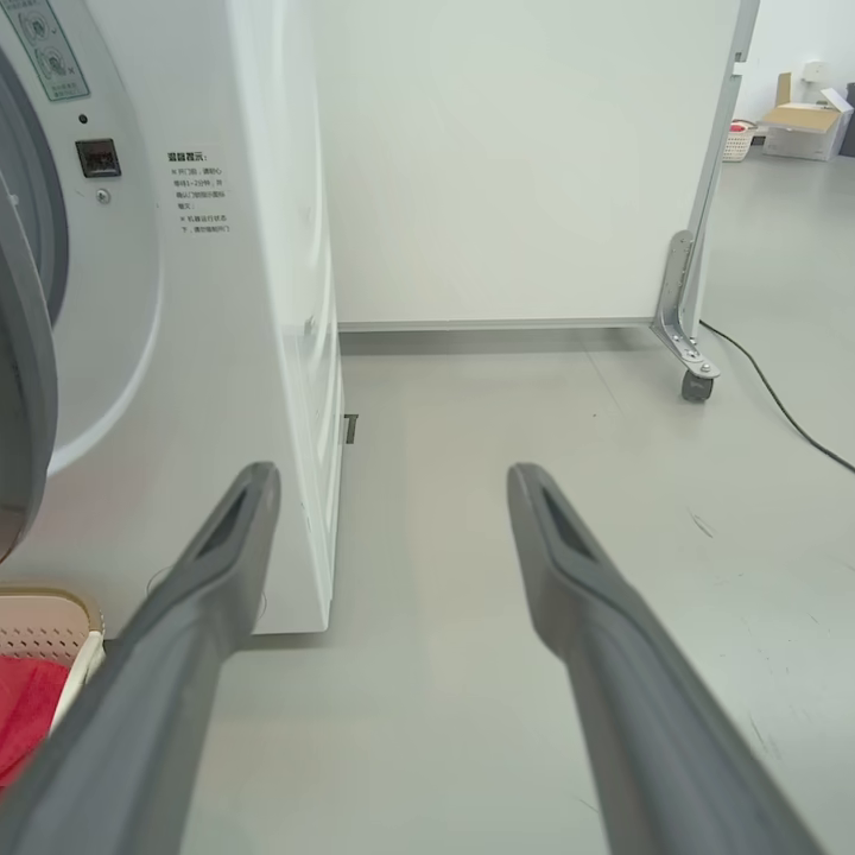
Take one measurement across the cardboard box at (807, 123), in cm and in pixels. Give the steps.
Real span ≈ 31.9 cm
Opposite edges: (771, 111), (842, 136)
Span in the image = √((842 − 771)² + (136 − 111)²) = 75 px
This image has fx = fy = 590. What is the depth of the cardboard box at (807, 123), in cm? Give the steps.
Distance = focal length × real span ÷ span in the image = 590 × 31.9 ÷ 75 = 250.9 cm
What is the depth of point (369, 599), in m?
0.62
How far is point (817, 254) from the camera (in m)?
1.46
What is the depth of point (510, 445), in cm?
85.2
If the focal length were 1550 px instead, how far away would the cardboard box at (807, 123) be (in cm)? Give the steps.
Distance = focal length × real span ÷ span in the image = 1550 × 31.9 ÷ 75 = 659.3 cm
